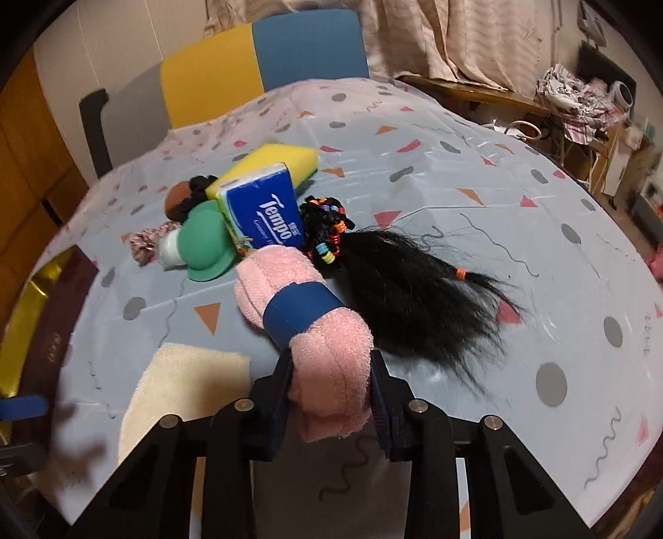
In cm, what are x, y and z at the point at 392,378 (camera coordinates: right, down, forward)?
(2.5, 3.5, 9.5)

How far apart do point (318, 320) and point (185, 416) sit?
96 mm

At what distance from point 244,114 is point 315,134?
41.4 centimetres

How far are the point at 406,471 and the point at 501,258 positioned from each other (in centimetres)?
17.1

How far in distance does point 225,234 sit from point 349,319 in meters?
0.140

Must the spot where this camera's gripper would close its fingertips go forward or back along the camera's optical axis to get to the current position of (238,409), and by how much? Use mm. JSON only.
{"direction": "back", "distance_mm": 56}

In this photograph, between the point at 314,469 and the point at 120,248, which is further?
the point at 120,248

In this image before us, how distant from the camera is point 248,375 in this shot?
138 mm

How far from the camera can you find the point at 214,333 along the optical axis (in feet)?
0.566

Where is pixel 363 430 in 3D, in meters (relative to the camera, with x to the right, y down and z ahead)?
(0.018, 0.074, 0.120)

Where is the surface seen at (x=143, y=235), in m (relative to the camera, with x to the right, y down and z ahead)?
(-0.207, -0.060, 0.224)

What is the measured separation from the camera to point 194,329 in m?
0.177

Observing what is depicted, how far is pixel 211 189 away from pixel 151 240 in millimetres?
95

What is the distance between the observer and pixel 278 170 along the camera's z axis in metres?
0.158

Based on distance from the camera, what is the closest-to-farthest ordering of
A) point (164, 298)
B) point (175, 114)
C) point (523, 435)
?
point (523, 435) → point (164, 298) → point (175, 114)

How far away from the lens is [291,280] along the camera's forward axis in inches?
5.52

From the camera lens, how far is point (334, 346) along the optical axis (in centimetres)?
10.8

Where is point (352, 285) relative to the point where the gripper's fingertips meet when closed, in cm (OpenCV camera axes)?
(1.2, -3.9, 2.5)

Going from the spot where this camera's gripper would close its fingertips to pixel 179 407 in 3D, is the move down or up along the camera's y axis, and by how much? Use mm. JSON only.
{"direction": "down", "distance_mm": 32}

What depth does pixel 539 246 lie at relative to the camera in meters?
0.176

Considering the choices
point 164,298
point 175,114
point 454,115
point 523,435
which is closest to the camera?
point 523,435

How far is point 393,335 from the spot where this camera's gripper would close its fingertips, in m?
0.035

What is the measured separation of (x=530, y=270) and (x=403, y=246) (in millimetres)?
127

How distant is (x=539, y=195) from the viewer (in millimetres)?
220

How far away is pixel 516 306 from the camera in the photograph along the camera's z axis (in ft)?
0.483

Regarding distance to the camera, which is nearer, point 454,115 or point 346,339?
point 346,339

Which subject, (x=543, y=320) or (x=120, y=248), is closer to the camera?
(x=543, y=320)
